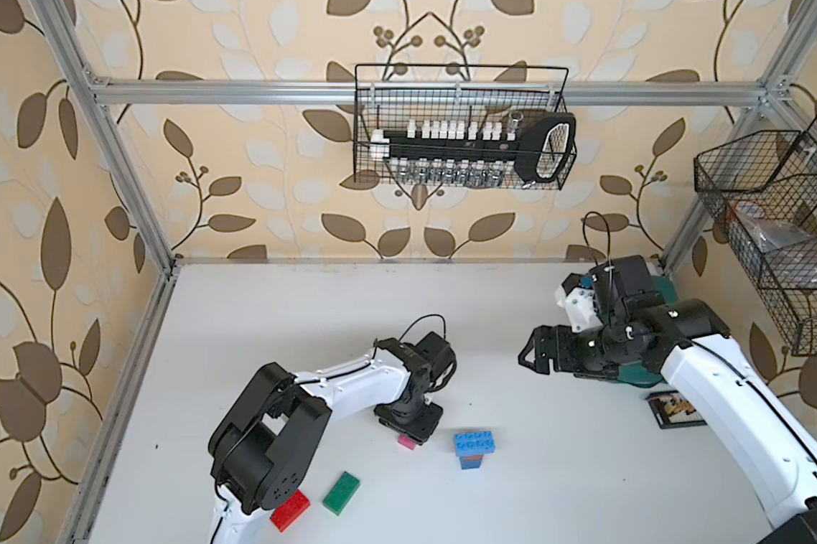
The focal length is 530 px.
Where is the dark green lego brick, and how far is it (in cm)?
(343, 487), 87.8 cm
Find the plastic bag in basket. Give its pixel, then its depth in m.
(790, 255), 0.710 m
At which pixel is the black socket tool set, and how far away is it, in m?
(526, 147), 0.848 m
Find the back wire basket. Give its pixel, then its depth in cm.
(387, 97), 92.6 cm
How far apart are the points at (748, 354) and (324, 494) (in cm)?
83.6
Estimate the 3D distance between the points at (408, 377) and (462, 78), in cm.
56.3
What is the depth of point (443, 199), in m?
1.134
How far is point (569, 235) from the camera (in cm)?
120.2
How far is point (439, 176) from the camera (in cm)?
90.3
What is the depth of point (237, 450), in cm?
54.4
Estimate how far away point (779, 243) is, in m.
0.723
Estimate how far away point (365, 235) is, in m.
1.216
